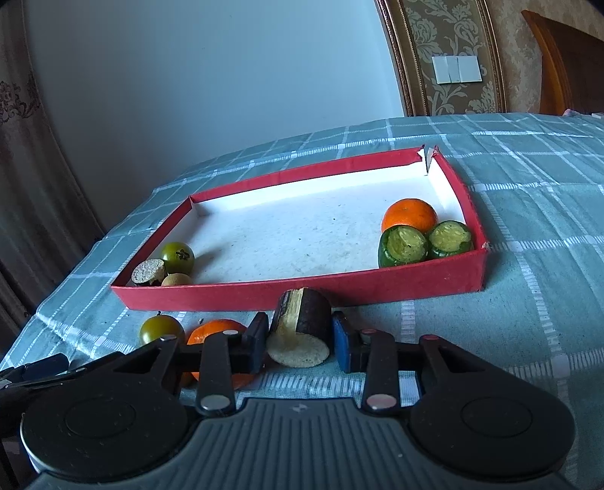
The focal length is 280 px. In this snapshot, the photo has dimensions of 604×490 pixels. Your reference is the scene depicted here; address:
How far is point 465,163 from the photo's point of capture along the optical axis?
0.307 metres

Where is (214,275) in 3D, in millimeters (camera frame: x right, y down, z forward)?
(-80, 27, 252)

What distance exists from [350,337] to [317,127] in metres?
0.835

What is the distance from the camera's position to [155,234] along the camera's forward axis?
0.983 ft

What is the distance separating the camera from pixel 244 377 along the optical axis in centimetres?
14.6

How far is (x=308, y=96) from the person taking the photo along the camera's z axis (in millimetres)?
778

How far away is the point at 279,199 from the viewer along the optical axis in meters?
0.341

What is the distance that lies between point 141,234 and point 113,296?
15.7cm

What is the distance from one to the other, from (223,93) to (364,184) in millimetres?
680

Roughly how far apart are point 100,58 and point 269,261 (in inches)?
41.03

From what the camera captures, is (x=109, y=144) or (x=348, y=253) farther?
(x=109, y=144)

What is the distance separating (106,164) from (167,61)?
0.446m

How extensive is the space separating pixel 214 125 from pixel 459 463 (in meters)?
0.942

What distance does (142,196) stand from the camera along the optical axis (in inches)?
36.80

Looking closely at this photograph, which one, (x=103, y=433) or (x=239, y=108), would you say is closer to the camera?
(x=103, y=433)

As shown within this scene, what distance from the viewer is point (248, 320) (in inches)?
7.61

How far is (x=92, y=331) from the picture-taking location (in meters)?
0.234

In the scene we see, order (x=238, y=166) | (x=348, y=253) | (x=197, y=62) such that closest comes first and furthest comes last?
(x=348, y=253) → (x=238, y=166) → (x=197, y=62)

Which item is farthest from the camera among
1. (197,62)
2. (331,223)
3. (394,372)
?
(197,62)

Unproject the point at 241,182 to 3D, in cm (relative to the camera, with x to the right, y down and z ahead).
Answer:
(-7.7, -8.0, 35.0)

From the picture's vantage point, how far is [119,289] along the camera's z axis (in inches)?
8.66

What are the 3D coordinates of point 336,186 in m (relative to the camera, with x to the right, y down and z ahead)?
(0.040, -0.068, 0.324)
